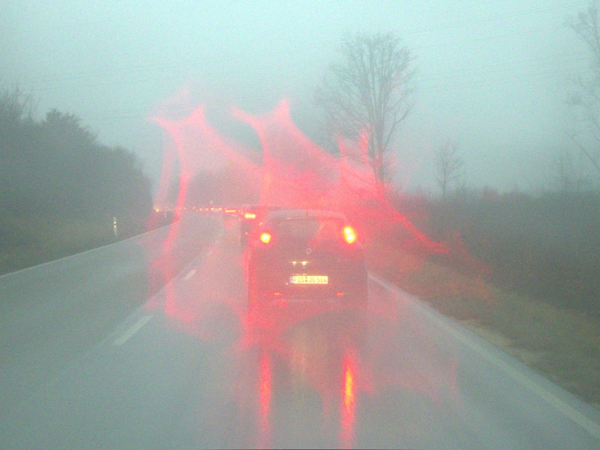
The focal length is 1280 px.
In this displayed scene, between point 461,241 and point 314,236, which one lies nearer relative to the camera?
point 314,236

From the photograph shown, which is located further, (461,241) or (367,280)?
(461,241)

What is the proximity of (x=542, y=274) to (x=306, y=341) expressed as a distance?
16270 mm

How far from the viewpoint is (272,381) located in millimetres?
16674

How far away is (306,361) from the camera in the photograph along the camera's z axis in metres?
16.7

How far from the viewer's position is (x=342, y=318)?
55.0 feet

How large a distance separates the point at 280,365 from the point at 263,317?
68 cm

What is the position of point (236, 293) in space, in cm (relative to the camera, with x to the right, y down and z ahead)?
(-82, 88, 1662)

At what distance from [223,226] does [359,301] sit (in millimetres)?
26923

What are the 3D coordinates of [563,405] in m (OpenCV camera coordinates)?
(2.05, 1.40, 10.03)

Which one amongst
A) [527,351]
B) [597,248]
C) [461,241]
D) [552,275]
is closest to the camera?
[527,351]

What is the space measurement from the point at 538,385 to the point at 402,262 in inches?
231

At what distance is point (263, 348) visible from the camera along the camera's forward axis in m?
16.9

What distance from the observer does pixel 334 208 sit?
1676cm

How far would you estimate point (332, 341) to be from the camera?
55.0 feet

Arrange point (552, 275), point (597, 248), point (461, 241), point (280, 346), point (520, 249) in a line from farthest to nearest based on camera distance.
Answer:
point (461, 241)
point (520, 249)
point (552, 275)
point (597, 248)
point (280, 346)

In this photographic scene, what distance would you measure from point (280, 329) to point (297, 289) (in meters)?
0.56

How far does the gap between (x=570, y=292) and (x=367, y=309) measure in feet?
51.4

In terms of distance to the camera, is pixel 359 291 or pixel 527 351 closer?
pixel 527 351

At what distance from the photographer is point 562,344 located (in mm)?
13843

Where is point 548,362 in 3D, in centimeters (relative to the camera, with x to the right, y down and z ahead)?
(247, 136, 1279)

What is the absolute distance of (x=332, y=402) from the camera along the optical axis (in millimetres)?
16803

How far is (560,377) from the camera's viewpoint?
11.7m
